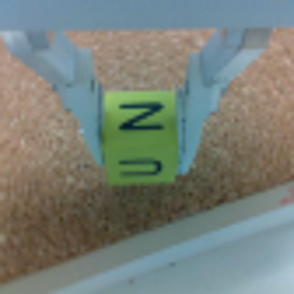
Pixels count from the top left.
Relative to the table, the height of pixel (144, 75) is 0 cm.
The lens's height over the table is 20 cm.
